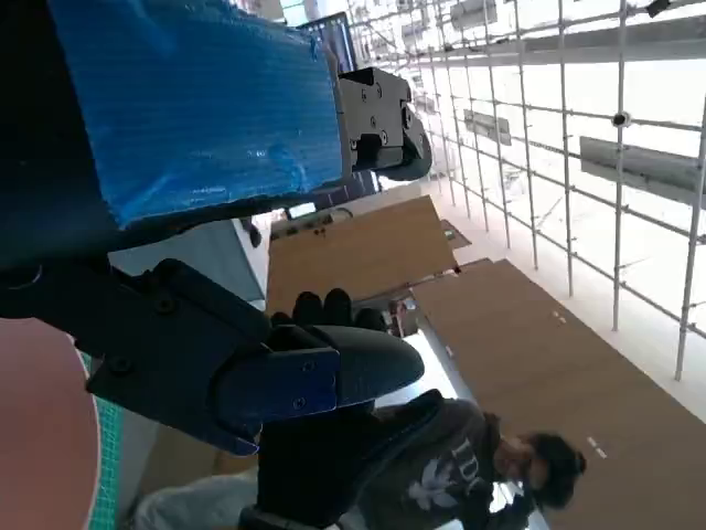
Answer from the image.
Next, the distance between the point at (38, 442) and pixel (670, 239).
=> ~3.06 m
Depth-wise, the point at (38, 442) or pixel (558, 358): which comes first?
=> the point at (38, 442)
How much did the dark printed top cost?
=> The photo can't tell us that.
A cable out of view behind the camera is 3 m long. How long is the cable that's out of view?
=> 3 m
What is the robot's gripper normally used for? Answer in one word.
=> Grasping
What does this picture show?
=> A sideways view of an indoor workspace, with black gripper fingers and blue tape up close, and a person in a dark printed top near brown panels and a metal grid.
